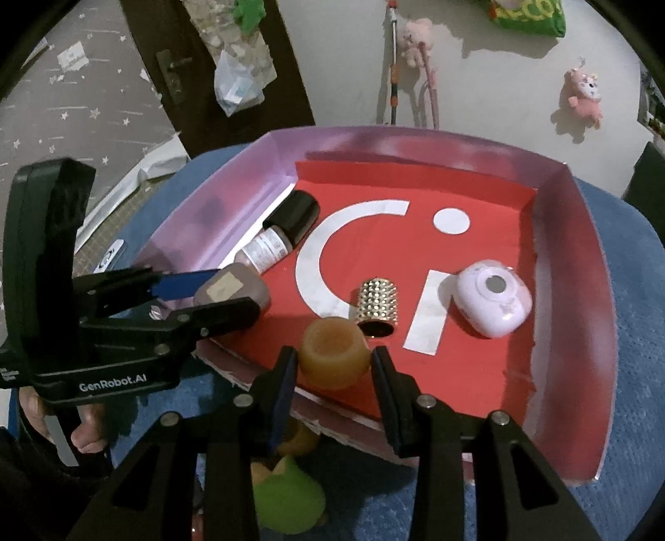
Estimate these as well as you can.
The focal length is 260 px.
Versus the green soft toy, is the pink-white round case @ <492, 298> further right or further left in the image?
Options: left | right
right
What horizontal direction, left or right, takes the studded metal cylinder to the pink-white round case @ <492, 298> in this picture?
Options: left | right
right
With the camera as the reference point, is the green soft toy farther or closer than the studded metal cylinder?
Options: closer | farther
closer
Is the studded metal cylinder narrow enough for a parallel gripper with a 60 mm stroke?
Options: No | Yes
Yes
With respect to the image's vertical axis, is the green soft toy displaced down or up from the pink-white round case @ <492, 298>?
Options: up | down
down
